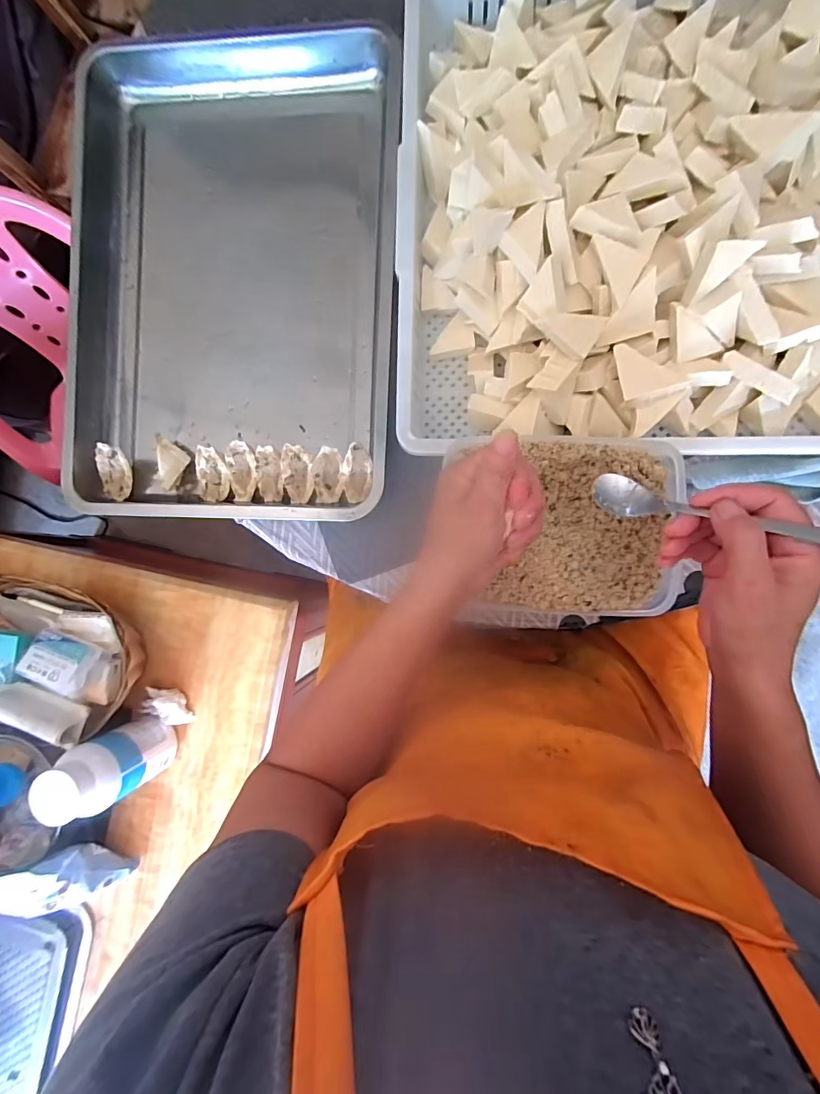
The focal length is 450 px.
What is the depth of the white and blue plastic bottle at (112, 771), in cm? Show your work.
Edges: (29, 808), (178, 737)
Actual size ≈ 20.1 cm
Apparent size = √((178 - 29)² + (808 - 737)²) = 165 px
Distance = focal length × actual size / apparent size = 450 × 20.1 / 165 = 54.8 cm
